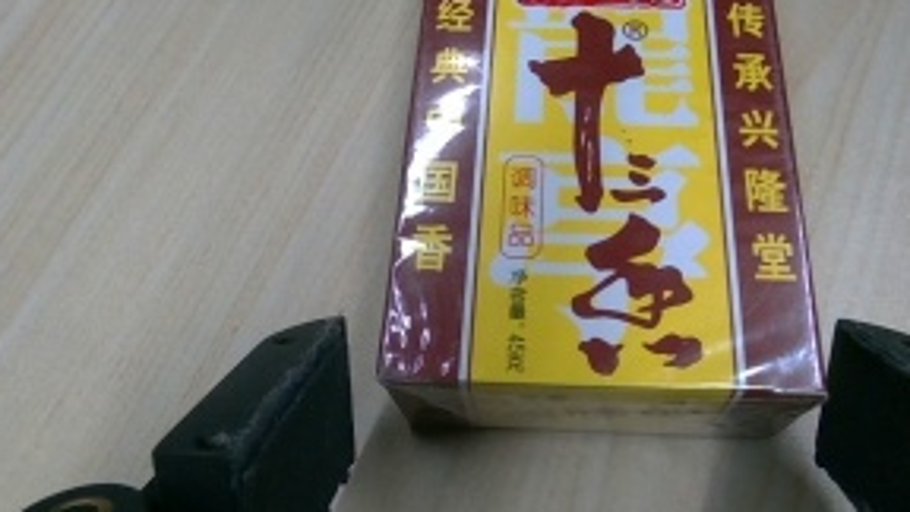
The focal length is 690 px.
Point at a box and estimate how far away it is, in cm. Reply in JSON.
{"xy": [605, 311], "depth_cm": 9.3}
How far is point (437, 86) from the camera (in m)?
0.107
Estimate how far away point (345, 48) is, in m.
0.142
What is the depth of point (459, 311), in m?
0.093
